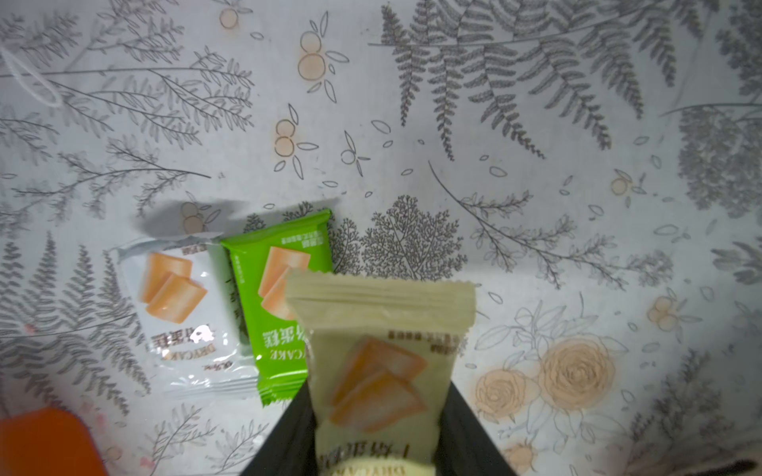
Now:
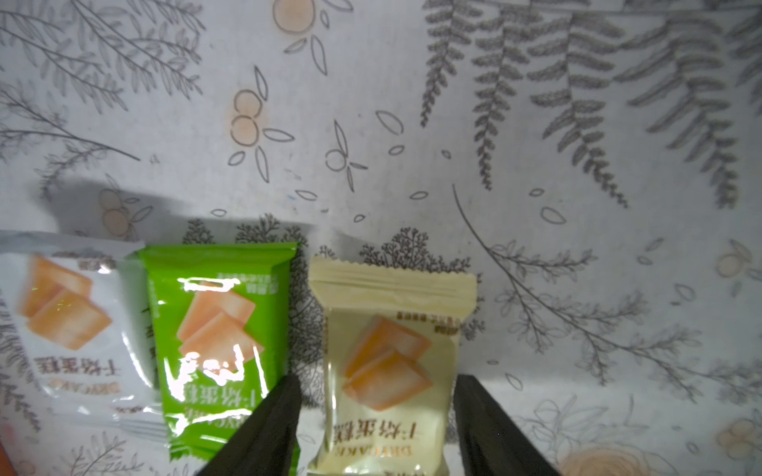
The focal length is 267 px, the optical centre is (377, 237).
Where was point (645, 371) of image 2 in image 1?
[584, 272]
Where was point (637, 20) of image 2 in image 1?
[523, 44]
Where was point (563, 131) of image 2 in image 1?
[493, 115]
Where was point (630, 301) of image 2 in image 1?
[562, 222]
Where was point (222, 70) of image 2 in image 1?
[266, 109]
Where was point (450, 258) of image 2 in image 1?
[435, 212]
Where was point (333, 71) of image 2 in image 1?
[340, 100]
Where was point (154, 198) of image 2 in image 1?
[221, 203]
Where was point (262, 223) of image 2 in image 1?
[301, 208]
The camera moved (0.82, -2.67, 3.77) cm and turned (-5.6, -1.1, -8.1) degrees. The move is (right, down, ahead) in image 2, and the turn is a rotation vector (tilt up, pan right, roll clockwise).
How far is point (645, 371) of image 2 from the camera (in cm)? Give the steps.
In image 1: (584, 272)
Lens distortion: small, but non-square pixels can throw off triangulation
Depth ≈ 9.5 cm
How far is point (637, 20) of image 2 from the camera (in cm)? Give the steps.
In image 1: (523, 44)
Lens distortion: small, but non-square pixels can throw off triangulation
Depth ≈ 7.4 cm
